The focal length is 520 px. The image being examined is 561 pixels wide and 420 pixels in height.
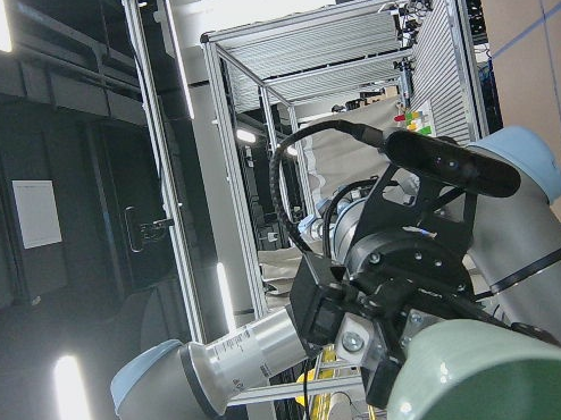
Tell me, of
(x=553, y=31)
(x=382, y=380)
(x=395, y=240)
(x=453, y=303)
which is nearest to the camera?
(x=382, y=380)

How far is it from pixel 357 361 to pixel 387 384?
33 mm

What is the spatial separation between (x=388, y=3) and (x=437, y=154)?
6.440 ft

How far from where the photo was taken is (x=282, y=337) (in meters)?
0.633

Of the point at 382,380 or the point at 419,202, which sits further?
the point at 419,202

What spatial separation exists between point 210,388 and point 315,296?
38.5 centimetres

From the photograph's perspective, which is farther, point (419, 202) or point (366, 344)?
point (419, 202)

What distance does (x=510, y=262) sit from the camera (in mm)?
424

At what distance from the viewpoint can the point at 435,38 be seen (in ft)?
7.401

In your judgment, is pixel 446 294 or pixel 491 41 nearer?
pixel 446 294

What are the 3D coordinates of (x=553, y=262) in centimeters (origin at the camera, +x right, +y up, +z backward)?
(21.9, -4.2, -41.6)

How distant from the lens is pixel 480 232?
1.418 feet

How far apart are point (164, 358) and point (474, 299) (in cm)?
42.9

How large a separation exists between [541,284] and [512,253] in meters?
0.032

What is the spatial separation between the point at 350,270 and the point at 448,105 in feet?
6.928

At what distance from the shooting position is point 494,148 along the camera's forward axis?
46.8 cm

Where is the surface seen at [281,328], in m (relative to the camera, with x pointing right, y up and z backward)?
(0.001, -0.143, -0.639)

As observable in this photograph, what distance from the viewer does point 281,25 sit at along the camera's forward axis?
2226mm

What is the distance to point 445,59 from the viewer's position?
6.999 ft

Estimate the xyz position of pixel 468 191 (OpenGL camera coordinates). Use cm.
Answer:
(13.2, 1.3, -36.5)

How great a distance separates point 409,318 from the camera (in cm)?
29.1

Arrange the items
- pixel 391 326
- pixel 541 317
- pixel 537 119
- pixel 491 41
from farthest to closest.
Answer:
pixel 491 41, pixel 537 119, pixel 541 317, pixel 391 326

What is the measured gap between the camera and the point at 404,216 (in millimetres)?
372
